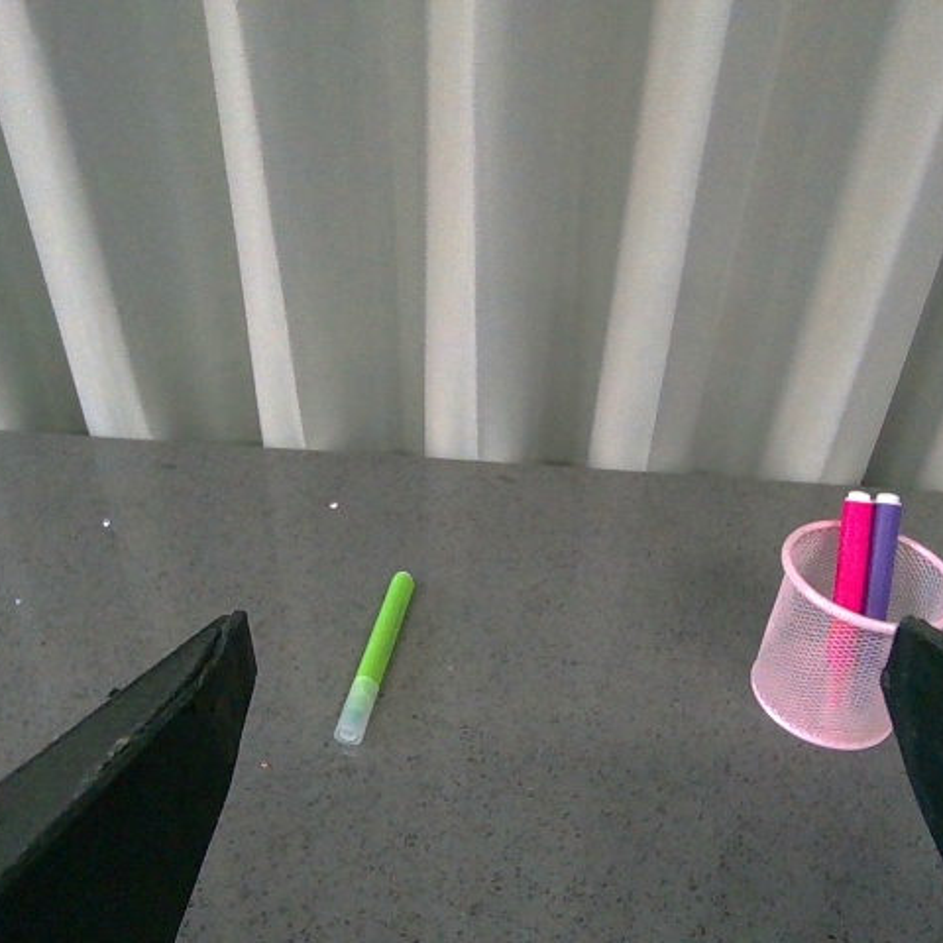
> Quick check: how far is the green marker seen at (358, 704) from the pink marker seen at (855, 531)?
approximately 29.0 centimetres
